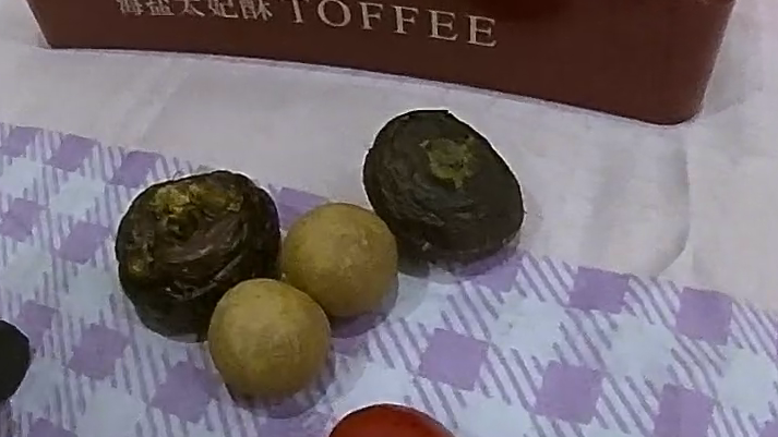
Operator: Would pushing the dark fruit @ (191,237) to the right, as seen from the camera, move it toward the small brown ball fruit @ (343,256)?
A. no
B. yes
Robot: B.
Operator: Suppose the picture is mirrored left-to-right. Is the dark fruit @ (191,237) then to the right or left of the small brown ball fruit @ (343,256)?
A. left
B. right
Robot: B.
